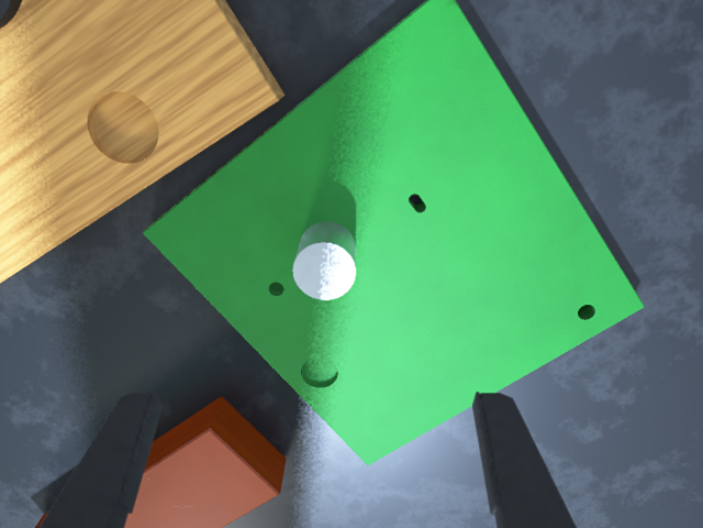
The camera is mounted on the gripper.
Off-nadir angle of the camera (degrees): 23°
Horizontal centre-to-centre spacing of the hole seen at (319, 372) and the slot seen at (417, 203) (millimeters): 97 millimeters
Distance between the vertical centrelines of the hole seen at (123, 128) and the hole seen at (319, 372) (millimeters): 140 millimeters
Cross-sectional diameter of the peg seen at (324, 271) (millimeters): 25 millimeters
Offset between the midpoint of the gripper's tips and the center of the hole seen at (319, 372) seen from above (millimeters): 74 millimeters
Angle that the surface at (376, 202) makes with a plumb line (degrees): 90°
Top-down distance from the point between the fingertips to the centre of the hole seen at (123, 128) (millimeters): 95 millimeters
